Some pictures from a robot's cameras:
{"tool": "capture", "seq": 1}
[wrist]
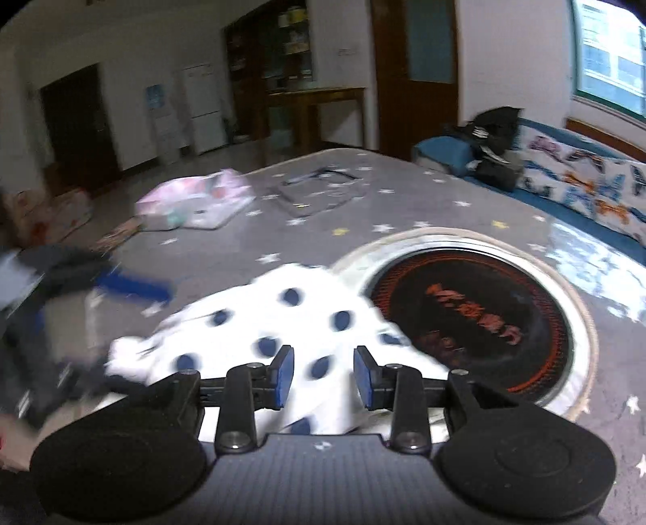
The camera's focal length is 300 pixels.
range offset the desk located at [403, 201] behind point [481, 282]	16.6 centimeters
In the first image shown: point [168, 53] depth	320.1 centimeters
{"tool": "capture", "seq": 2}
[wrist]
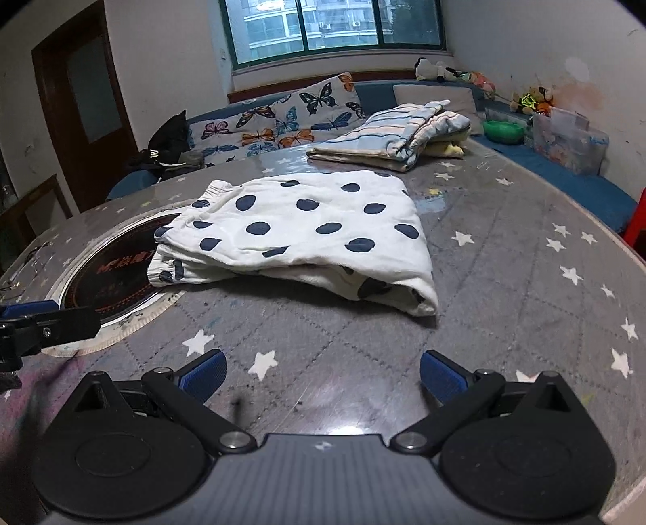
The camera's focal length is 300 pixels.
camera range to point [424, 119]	39.2 centimeters
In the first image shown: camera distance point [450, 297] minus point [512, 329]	4.3 centimeters
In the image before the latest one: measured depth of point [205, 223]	44.5 centimeters
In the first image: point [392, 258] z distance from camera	35.1 centimeters
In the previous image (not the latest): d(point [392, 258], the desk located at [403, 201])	16.3 centimeters
